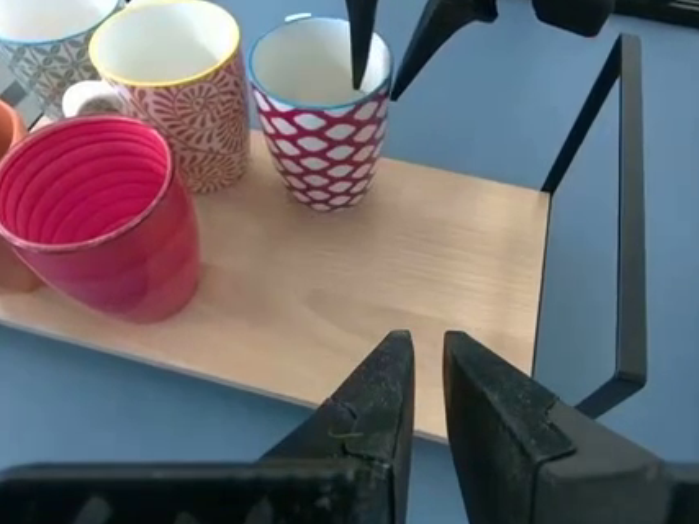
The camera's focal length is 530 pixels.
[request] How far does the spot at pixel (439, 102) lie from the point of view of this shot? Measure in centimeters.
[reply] Close to 50.5 cm.
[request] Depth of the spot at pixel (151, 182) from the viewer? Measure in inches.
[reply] Around 12.0 in.
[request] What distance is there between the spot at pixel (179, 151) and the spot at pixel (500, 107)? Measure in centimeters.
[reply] The distance is about 30.8 cm.
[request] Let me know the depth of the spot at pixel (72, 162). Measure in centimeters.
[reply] The camera is 29.0 cm from the spot at pixel (72, 162).
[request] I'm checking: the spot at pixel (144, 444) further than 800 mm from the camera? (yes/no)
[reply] no
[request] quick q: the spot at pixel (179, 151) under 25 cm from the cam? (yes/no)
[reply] no
